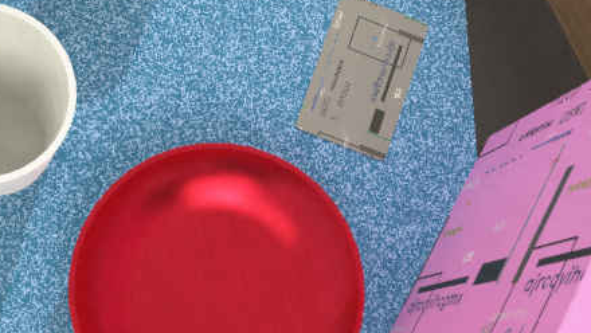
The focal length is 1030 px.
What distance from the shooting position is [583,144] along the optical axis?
0.448m

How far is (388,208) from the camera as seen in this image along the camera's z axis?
0.580 meters

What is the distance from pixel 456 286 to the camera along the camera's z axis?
1.644 ft

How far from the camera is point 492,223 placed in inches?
19.83

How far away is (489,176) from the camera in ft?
1.813

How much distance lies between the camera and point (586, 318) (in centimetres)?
36.9

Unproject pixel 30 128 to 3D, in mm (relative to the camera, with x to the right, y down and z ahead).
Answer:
(-141, -21, 541)

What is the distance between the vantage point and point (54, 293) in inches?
20.90

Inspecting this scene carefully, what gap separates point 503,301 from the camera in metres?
0.432

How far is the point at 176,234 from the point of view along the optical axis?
21.53 inches
